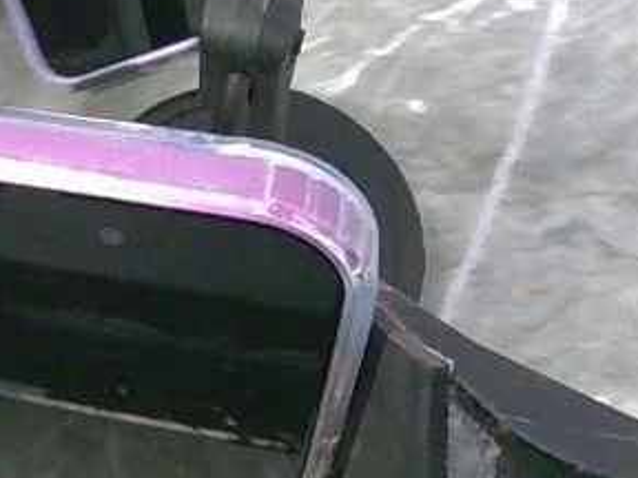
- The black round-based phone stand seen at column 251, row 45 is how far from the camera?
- 179 mm
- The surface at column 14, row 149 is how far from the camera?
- 103 mm
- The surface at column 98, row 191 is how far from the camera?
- 104 mm
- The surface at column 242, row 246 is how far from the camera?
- 109 mm
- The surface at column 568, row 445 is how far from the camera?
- 85 mm
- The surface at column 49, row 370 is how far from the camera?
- 128 mm
